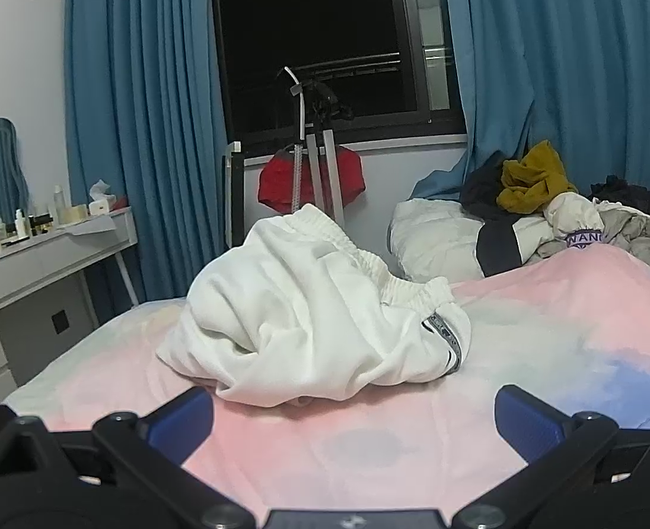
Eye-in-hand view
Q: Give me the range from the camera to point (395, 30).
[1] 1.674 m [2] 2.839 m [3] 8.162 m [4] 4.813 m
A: 1
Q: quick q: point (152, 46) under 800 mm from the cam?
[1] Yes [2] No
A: 2
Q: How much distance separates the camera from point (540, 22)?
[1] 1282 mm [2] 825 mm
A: 1
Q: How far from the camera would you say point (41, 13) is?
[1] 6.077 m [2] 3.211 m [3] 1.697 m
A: 3
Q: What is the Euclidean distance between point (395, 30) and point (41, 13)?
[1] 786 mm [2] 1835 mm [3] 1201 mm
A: 2
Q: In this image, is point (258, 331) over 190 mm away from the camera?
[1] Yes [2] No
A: 1
